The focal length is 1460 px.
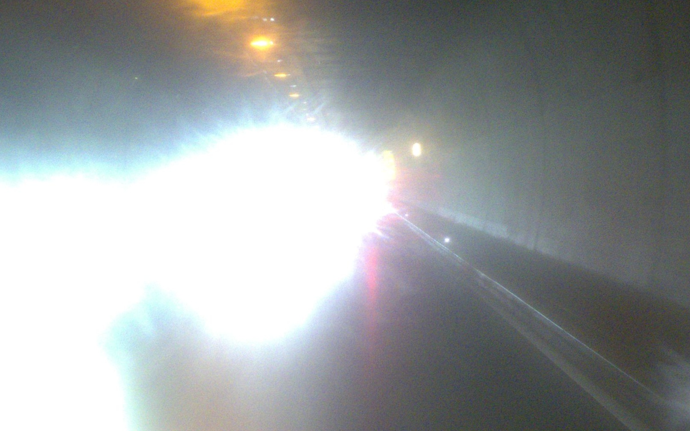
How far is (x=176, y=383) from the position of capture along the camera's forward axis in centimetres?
1075

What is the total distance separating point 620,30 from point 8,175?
8.18 meters

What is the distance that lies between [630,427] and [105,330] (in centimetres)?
742

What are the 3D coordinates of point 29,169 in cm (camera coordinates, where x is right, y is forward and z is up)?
(-324, 1508, 47)

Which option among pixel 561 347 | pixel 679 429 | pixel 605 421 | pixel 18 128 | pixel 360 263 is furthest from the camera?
pixel 360 263

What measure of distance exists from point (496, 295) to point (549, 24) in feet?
22.8

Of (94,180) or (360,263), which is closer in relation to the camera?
(94,180)

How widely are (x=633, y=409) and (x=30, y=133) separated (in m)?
7.58

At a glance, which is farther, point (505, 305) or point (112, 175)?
point (505, 305)

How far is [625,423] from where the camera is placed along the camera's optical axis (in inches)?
369

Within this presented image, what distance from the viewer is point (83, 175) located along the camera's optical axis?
597 inches

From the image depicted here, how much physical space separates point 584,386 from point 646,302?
510 centimetres

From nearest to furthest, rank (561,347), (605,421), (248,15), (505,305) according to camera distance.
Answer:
(605,421) → (561,347) → (505,305) → (248,15)

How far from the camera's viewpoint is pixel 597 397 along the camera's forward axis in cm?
1046

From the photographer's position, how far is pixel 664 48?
16.7 metres

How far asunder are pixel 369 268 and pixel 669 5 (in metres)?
21.0

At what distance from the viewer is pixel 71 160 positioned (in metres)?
15.2

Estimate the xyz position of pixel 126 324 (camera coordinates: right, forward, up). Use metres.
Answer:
(-2.26, 15.18, -1.12)

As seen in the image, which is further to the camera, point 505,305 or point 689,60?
point 505,305

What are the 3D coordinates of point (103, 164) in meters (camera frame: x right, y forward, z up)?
(-2.51, 15.24, 0.52)

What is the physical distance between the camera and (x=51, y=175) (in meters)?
15.1

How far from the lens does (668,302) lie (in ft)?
51.2

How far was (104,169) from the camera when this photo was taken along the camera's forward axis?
15.2 metres
